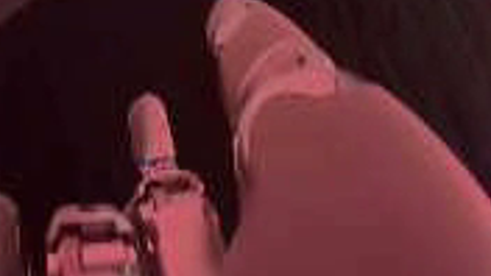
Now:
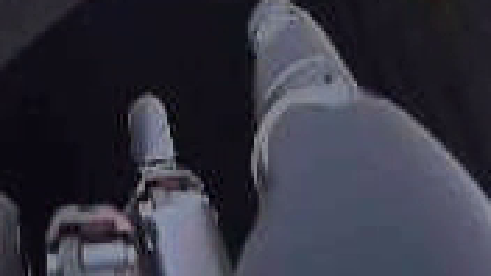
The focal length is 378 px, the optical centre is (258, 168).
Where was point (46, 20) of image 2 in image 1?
out of view
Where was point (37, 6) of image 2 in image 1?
out of view
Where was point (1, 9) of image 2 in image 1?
out of view
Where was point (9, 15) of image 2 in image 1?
out of view
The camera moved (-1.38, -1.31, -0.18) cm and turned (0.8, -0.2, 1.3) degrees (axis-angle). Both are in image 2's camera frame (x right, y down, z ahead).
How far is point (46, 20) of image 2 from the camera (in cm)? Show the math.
Match in image 1: out of view, so can't triangulate
Estimated depth: about 23.9 cm
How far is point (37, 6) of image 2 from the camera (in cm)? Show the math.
Match in image 1: out of view, so can't triangulate
Estimated depth: about 22.0 cm
